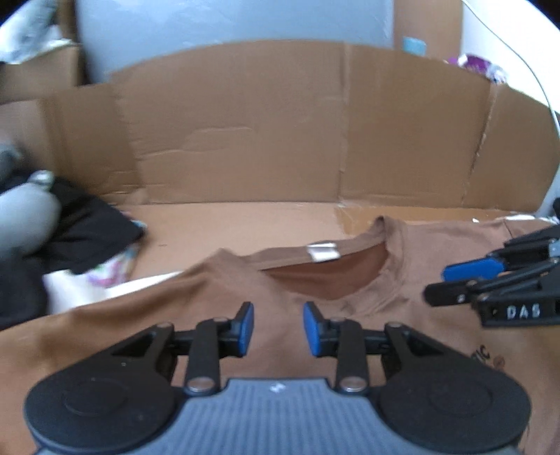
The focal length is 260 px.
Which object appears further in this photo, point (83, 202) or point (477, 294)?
point (83, 202)

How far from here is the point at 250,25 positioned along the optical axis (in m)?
0.22

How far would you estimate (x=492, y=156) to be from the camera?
0.887 feet

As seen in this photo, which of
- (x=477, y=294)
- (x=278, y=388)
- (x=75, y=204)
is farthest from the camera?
(x=75, y=204)

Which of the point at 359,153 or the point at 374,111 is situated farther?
the point at 359,153

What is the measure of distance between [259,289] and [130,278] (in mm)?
175

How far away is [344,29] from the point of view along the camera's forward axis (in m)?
0.23

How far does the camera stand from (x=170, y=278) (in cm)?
21.6

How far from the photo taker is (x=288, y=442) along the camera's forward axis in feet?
0.14

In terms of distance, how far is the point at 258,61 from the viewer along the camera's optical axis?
241 millimetres

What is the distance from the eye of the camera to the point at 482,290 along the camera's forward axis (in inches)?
4.85

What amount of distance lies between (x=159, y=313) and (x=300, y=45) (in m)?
0.31

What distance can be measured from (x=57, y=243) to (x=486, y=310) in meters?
0.40

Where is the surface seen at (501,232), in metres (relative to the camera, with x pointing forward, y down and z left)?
(0.254, -0.020, -0.299)

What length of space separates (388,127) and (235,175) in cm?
21.4

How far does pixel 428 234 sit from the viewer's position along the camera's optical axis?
26.5 cm

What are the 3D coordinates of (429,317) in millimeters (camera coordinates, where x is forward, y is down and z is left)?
(195, 62, -132)

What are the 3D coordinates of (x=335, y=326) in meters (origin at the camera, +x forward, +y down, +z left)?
(0.103, 0.033, -0.024)

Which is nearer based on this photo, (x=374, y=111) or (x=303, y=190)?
(x=374, y=111)

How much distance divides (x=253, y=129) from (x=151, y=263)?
0.21 metres

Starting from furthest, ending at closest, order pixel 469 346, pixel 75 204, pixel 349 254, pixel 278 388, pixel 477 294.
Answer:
pixel 75 204 > pixel 349 254 > pixel 469 346 > pixel 477 294 > pixel 278 388

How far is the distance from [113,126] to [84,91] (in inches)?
2.92

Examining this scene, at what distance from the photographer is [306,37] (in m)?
0.24
